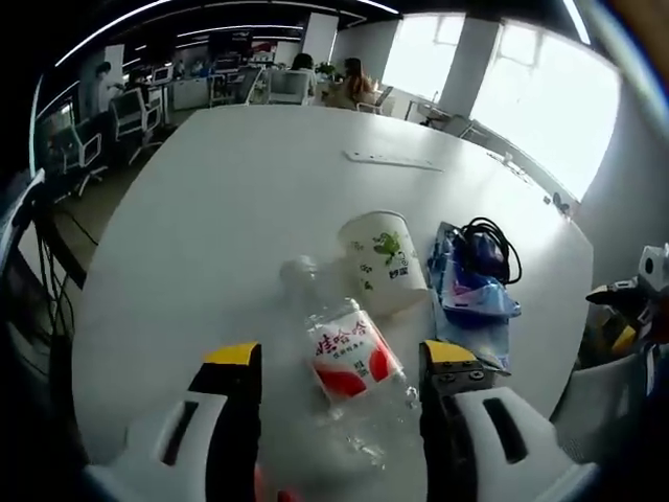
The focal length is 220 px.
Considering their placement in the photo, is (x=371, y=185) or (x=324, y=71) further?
(x=324, y=71)

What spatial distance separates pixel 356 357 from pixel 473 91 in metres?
3.24

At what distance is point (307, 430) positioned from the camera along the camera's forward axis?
0.12 meters

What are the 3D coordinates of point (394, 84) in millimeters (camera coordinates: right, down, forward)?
(1006, -3104, 3202)

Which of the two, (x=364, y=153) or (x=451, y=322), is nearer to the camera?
(x=451, y=322)

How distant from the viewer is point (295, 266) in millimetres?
166

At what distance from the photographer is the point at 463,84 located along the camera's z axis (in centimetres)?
197.5

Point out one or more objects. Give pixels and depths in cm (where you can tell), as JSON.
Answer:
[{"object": "blue packet", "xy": [476, 288], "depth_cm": 19.7}, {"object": "paper cup", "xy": [385, 261], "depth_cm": 17.3}, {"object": "clear plastic bottle", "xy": [351, 361]}, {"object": "coiled black cable", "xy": [489, 243]}, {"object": "white table", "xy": [230, 209], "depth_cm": 25.6}]

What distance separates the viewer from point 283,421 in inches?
4.59

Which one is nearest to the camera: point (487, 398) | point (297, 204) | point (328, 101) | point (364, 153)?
point (487, 398)

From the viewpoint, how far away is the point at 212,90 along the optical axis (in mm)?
2469

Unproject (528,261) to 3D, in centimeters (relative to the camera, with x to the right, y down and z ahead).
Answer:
(38.0, 2.6, 32.7)

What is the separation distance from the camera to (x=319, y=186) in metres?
0.33

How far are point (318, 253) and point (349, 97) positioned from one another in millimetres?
2422

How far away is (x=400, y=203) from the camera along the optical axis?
1.135 feet

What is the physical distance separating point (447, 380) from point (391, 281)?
10.6cm

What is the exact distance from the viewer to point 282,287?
197 millimetres

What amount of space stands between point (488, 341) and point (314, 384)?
0.607ft
